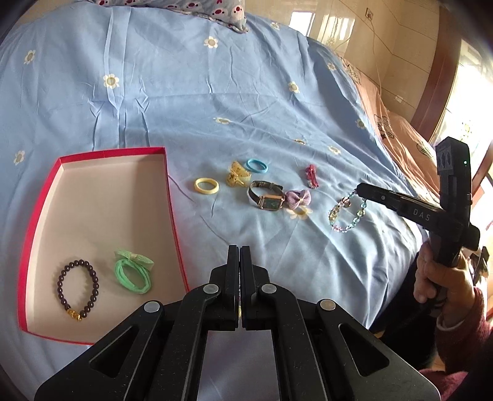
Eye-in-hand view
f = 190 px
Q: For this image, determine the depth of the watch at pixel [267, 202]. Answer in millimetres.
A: approx. 285 mm
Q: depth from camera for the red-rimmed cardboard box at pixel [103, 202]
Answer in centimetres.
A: approx. 22.6 cm
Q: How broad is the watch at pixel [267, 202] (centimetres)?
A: approx. 5.7 cm
